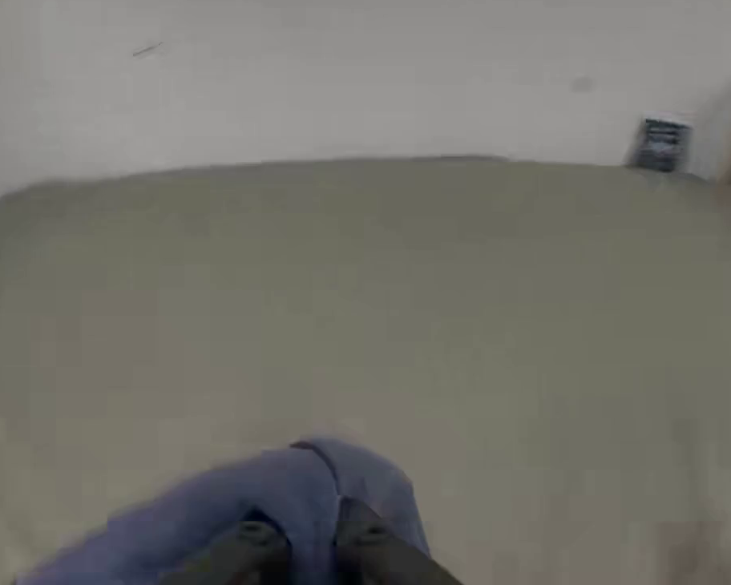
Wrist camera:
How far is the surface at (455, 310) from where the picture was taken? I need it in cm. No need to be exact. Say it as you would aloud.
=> fifty-six centimetres
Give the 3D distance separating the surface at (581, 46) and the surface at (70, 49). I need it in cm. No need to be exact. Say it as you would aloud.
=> one hundred fifteen centimetres
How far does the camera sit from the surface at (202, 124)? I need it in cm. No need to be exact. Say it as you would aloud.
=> ninety-two centimetres
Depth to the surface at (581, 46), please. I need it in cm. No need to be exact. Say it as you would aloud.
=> ninety-one centimetres
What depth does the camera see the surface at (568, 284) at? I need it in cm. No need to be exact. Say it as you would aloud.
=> sixty-one centimetres
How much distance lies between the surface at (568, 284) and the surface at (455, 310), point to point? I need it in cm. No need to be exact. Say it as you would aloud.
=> nineteen centimetres
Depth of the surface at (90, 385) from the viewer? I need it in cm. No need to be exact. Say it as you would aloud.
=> forty-four centimetres
